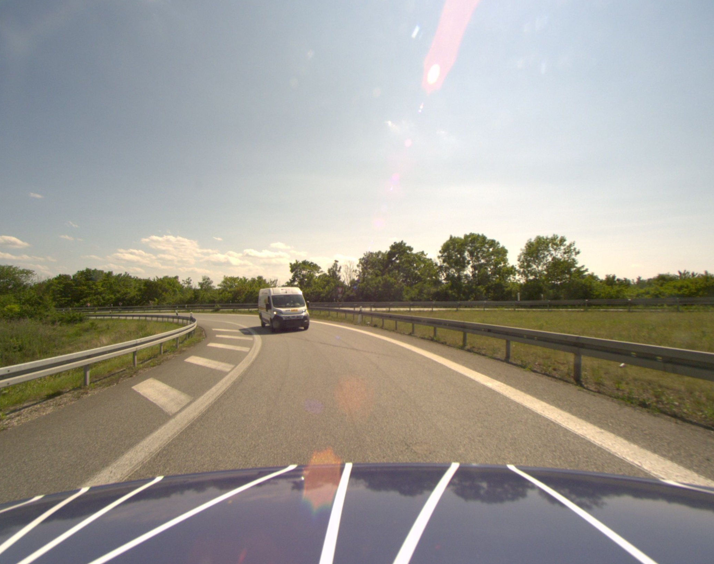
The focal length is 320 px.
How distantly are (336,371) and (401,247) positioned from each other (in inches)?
1723

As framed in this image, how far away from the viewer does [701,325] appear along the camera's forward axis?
11986mm

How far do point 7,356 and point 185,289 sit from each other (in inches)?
1912

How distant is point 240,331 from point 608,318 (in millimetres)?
20139

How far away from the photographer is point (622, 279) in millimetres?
30884

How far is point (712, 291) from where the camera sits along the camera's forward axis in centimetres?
2494

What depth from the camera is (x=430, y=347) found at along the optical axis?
32.6ft

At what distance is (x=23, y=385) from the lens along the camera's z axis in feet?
16.2

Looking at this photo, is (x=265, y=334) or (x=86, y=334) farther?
(x=86, y=334)

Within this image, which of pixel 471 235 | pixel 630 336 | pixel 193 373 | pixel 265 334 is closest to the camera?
pixel 193 373

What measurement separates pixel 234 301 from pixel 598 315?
196ft

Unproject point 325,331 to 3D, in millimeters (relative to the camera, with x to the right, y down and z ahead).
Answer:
(-1676, 2637, 16350)

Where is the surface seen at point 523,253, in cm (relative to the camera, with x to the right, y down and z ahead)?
(1811, -306, 3513)

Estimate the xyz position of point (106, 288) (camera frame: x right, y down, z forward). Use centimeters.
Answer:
(-6330, 160, 7821)

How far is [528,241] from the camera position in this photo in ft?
111

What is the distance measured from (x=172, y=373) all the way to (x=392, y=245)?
1743 inches

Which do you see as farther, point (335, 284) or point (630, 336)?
point (335, 284)

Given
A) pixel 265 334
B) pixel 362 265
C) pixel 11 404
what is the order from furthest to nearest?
pixel 362 265, pixel 265 334, pixel 11 404

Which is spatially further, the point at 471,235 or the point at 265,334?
the point at 471,235

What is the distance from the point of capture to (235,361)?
932 cm

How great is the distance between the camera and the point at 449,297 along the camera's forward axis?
117 feet

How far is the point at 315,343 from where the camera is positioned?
41.0 feet

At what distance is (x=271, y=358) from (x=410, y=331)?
7.58 meters
